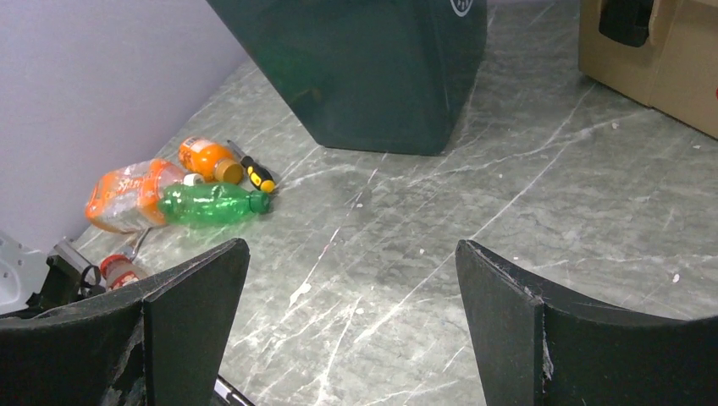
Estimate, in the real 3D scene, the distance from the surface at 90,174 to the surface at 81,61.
20.2 cm

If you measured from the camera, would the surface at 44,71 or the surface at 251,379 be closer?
the surface at 251,379

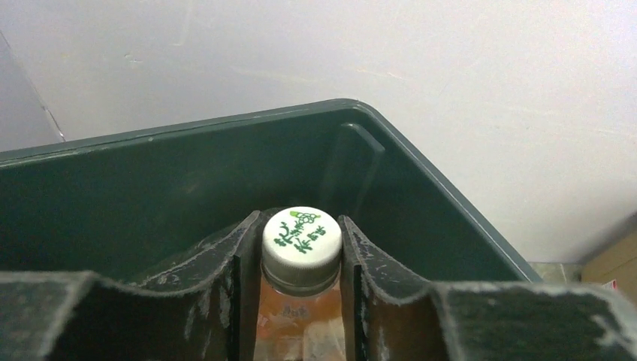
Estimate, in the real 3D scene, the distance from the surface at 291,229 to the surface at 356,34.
23.6 cm

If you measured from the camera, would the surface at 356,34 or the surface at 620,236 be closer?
the surface at 356,34

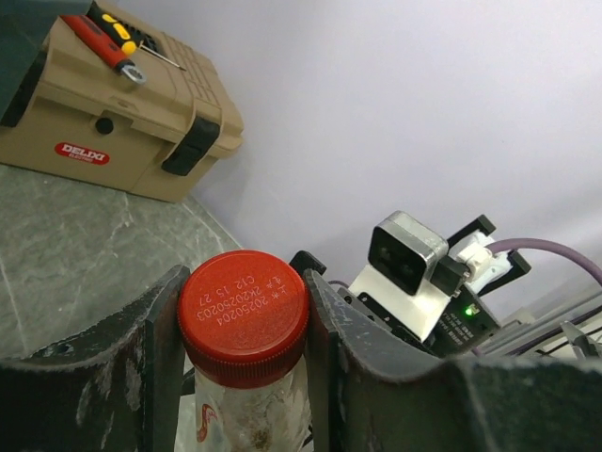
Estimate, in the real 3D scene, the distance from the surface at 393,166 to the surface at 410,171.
3.1 cm

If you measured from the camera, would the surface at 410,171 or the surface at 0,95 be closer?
the surface at 0,95

